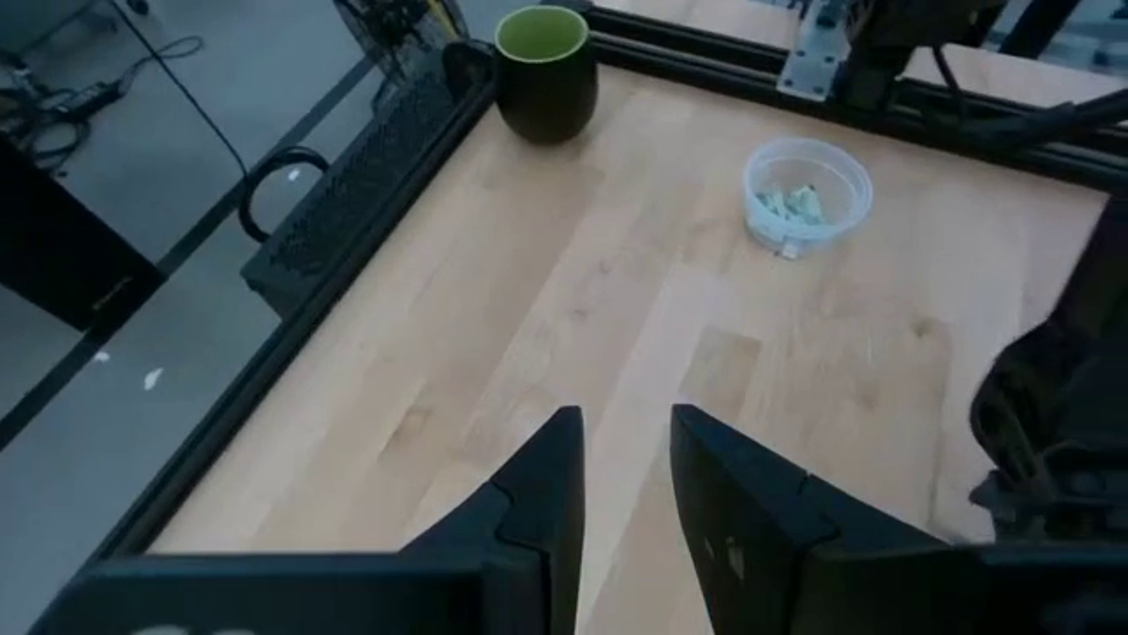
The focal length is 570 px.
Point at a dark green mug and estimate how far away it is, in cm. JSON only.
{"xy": [541, 37], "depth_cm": 51.5}
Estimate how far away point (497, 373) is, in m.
0.453
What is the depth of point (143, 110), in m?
1.958
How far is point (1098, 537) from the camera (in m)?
0.266
